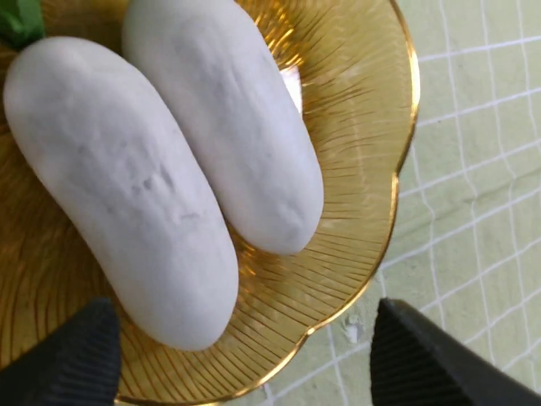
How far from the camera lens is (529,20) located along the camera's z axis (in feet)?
1.36

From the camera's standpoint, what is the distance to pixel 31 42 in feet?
0.56

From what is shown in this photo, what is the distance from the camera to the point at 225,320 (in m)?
0.20

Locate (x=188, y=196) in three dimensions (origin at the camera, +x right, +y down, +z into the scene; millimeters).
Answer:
(-27, -2, 169)

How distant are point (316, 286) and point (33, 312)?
12.7 cm

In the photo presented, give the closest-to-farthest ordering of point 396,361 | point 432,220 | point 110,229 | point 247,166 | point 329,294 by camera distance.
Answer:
point 396,361 → point 110,229 → point 247,166 → point 329,294 → point 432,220

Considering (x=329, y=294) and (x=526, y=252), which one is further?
(x=526, y=252)

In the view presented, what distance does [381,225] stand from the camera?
261mm

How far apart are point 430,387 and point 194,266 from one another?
103 millimetres

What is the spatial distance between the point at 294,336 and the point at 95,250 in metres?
0.10

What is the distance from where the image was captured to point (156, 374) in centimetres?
19.4

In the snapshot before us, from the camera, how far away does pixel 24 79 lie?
0.506 feet

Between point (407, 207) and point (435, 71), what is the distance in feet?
0.31

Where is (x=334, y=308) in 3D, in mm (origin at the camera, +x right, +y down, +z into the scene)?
(30, 49, 241)

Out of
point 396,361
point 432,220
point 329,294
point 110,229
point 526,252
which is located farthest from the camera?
point 526,252

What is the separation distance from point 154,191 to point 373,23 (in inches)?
6.42

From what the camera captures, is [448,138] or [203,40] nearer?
[203,40]

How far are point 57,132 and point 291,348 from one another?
13.5 centimetres

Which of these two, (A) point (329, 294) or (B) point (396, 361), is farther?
(A) point (329, 294)

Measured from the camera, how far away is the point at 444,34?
1.146ft

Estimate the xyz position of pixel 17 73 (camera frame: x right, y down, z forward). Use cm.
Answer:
(-7.9, -4.1, 15.6)

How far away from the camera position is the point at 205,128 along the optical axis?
18.8 cm

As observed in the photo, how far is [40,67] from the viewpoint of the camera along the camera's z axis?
0.15 meters
